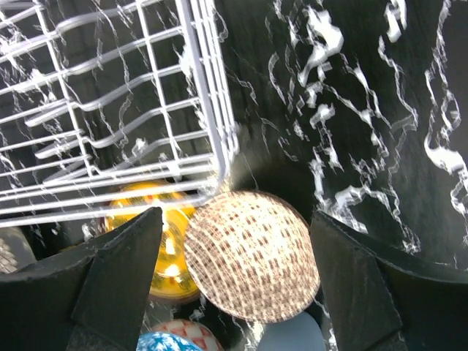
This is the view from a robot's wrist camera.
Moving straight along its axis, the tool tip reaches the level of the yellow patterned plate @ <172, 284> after 3.8 cm.
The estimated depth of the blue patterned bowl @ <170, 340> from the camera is 28.2 cm.
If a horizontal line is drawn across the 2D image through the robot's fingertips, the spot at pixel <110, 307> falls below it.
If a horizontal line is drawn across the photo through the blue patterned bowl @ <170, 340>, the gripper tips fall above it.
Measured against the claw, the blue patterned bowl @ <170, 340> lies left.
